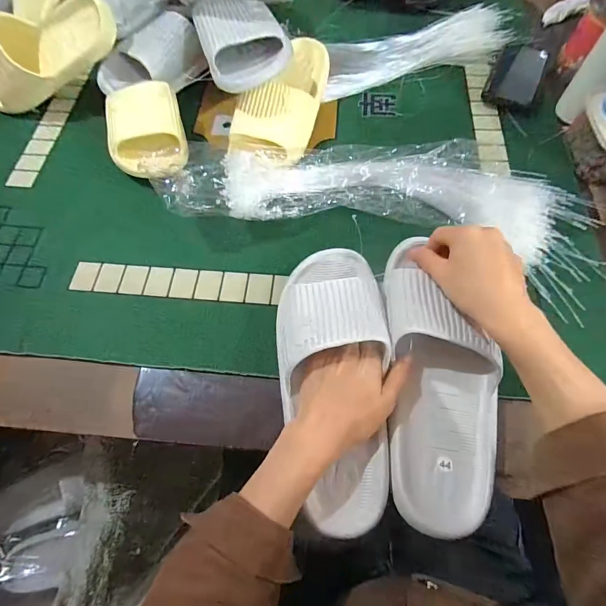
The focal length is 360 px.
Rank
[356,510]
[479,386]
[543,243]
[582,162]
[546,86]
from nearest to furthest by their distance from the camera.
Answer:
[356,510], [479,386], [543,243], [582,162], [546,86]

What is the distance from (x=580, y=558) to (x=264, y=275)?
36.8cm

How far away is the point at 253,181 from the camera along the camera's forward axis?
17.11 inches

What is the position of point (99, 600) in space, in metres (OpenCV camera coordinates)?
(-0.241, 0.351, 0.425)

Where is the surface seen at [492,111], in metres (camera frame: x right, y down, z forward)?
(0.288, -0.292, 0.548)

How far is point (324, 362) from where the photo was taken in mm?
347

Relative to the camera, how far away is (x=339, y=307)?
0.352 meters

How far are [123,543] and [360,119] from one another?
2.254ft

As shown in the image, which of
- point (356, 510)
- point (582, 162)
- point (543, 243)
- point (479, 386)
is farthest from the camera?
point (582, 162)

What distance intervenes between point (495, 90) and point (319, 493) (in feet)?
2.037

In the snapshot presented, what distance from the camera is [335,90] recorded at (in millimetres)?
566

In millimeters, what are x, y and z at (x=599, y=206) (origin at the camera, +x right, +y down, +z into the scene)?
(385, -125, 467)

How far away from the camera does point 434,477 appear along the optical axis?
0.324 m

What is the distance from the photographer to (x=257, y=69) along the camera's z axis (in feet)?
1.572

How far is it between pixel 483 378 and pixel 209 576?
0.287 m

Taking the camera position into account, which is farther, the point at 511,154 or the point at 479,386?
the point at 511,154

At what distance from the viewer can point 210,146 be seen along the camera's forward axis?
539 mm

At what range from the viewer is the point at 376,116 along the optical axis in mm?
551

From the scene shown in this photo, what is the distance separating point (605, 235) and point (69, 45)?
78.6 cm

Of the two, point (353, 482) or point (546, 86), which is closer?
point (353, 482)

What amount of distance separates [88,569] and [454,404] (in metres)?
0.479

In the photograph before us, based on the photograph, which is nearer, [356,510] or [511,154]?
[356,510]

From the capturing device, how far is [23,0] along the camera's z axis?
55.1cm
